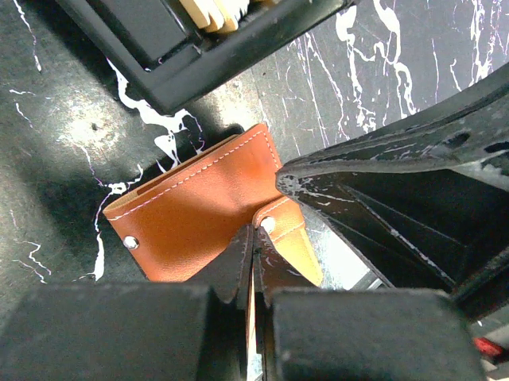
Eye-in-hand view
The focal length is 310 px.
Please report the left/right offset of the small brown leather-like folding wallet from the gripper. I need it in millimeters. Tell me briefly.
Best guess: 31 millimeters to the left.

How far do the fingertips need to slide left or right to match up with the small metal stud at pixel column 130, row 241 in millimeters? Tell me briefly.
Just about 48 millimeters to the left.

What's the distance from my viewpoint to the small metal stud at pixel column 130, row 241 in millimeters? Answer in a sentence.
That's 124 millimeters.

